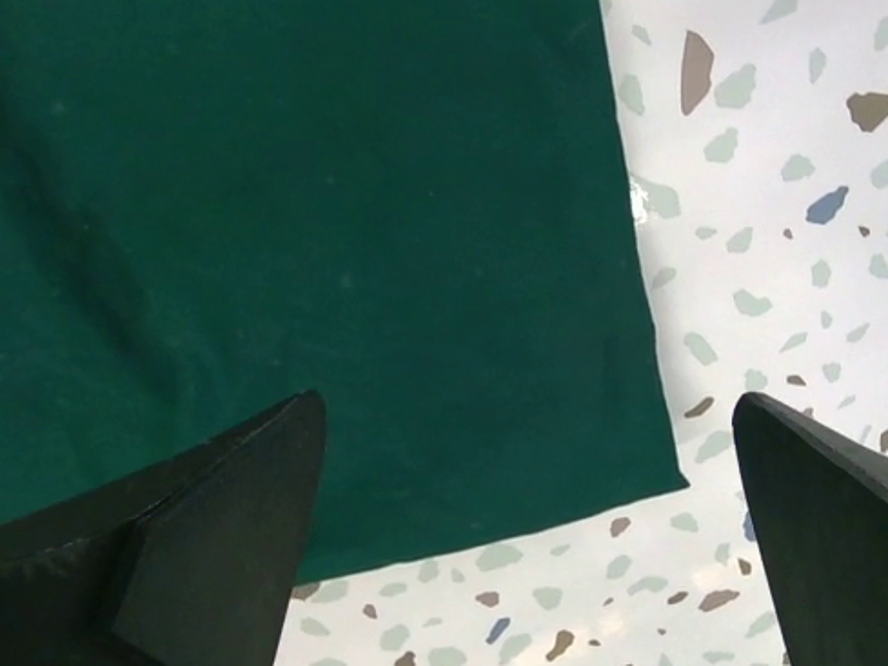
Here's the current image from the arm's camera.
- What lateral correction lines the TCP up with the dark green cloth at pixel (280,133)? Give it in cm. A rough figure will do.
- left: 8cm
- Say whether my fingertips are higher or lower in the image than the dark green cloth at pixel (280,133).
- lower
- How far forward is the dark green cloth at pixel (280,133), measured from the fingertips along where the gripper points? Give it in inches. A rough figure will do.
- approx. 4in
